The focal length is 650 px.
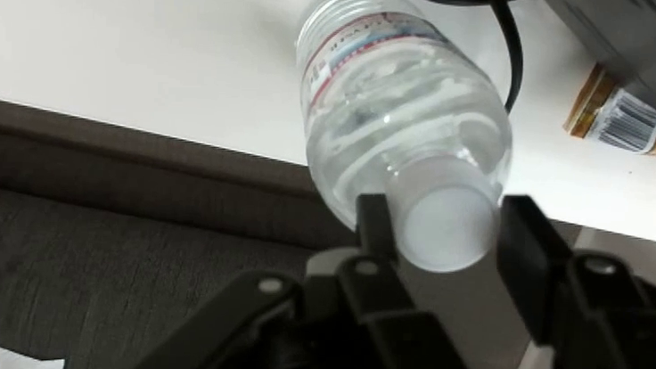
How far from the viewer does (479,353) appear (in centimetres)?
149.8

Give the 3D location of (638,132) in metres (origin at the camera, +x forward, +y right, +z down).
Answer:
(0.336, 0.160, -0.027)

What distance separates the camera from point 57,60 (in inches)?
13.20

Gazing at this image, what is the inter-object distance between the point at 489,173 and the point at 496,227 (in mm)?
18

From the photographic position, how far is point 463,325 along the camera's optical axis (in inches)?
57.26

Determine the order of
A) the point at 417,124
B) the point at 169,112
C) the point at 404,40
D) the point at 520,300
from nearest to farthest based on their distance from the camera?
the point at 520,300
the point at 417,124
the point at 404,40
the point at 169,112

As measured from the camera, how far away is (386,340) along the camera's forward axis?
0.10m

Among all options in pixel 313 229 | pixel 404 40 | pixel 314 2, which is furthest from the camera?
pixel 313 229

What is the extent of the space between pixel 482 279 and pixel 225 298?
1.34 m

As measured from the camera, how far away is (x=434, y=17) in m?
0.33

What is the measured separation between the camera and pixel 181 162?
112.5cm

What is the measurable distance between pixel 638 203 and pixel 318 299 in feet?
1.06

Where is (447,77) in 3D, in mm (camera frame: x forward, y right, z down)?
(186, 34, -30)

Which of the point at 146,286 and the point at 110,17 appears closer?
the point at 110,17

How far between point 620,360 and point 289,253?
0.86 m

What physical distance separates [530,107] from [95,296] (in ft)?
1.95

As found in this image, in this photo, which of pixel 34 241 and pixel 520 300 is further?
pixel 34 241

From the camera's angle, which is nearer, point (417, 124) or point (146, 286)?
point (417, 124)

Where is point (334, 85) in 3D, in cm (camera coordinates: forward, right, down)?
(19.9, 0.2, -3.0)

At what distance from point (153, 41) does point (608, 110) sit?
0.24 metres

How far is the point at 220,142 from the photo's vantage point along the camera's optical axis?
364mm

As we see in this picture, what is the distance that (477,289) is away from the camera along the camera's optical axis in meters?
1.41

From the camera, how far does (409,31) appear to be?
0.679ft
